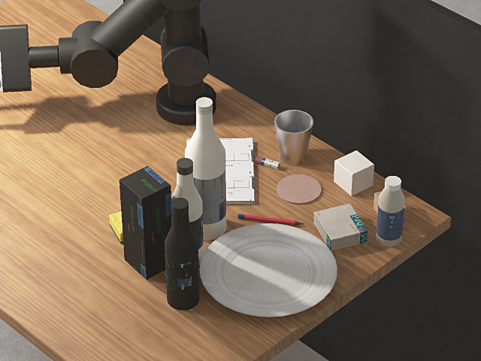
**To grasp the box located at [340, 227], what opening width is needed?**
8 cm

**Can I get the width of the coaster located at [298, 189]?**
9 cm

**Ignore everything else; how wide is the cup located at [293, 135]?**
7 cm

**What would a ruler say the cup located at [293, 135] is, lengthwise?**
11 cm

